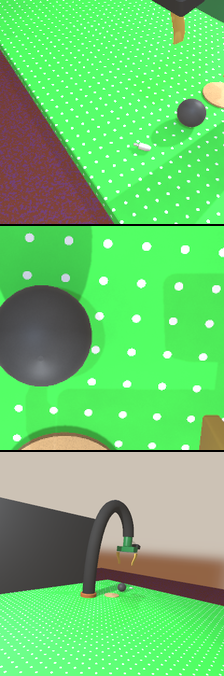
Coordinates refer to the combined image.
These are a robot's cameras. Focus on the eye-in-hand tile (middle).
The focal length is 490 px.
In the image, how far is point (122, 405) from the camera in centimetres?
33.6

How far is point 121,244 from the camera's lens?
29.0 cm

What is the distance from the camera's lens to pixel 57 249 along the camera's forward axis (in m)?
0.286

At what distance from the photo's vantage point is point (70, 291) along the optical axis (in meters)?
0.298

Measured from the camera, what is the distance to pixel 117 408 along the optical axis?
1.104 feet

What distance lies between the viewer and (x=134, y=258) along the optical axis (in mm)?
294

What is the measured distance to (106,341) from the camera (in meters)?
0.315

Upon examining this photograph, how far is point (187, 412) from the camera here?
344 mm

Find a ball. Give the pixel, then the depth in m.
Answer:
(41, 336), 0.249 m
